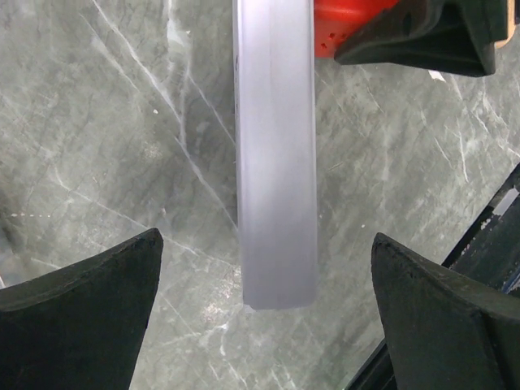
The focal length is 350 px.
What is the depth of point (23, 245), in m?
0.207
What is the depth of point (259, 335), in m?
0.258
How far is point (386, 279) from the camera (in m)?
0.127
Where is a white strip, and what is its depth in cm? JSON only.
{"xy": [273, 22], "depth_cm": 13.2}
